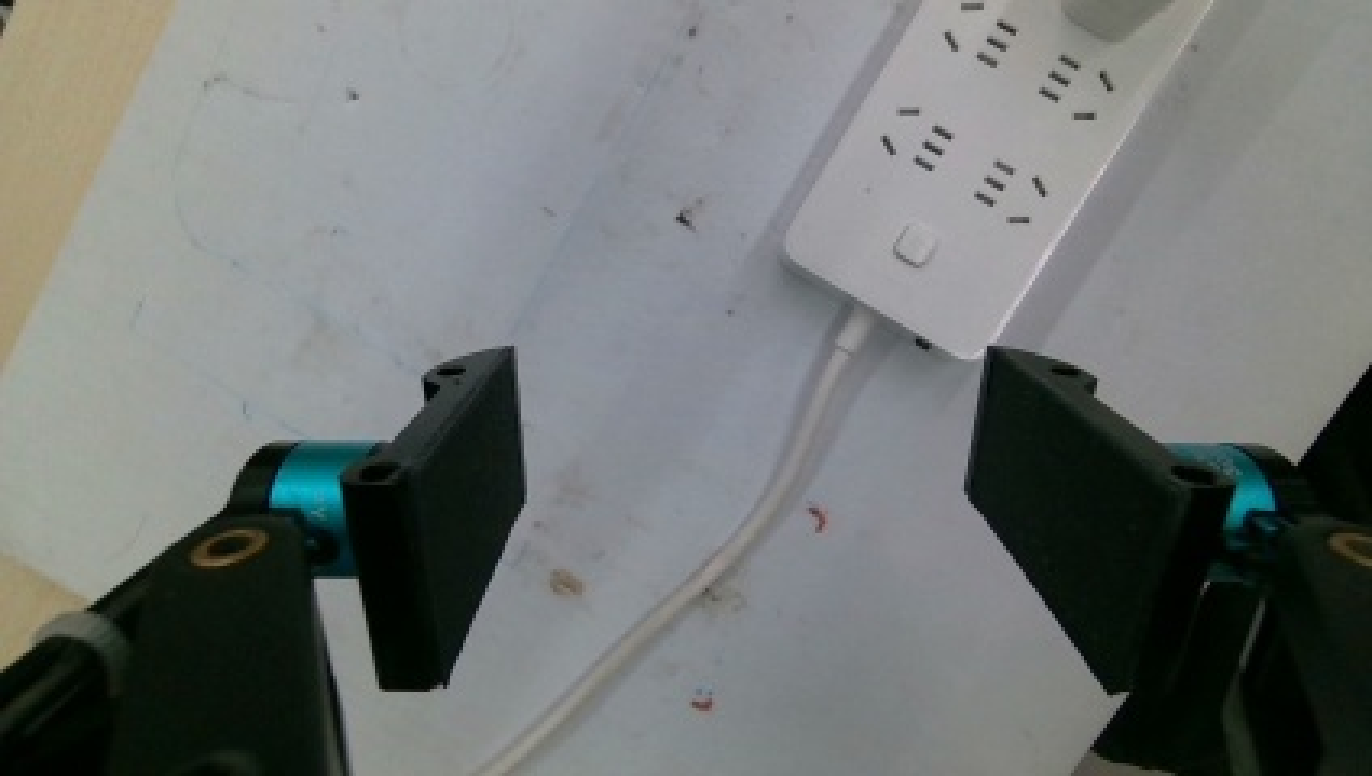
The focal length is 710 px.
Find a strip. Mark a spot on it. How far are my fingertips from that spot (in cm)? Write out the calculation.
Where the fingertips would meet: pixel (749, 400), depth: about 11.2 cm
Strip: pixel (985, 166), depth: about 24.9 cm
Ahead = object depth - fingertip depth = 24.9 - 11.2 = 13.7 cm
Right of the fingertips: about 9.7 cm
Down from the fingertips: about -8.1 cm
Distance = sqrt(ahead^2 + right^2 + down^2) = sqrt(13.7^2 + 9.7^2 + (-8.1)^2) = 18.6 cm
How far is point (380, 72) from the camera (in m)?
0.300
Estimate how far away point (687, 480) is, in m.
0.296
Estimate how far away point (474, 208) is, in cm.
29.9
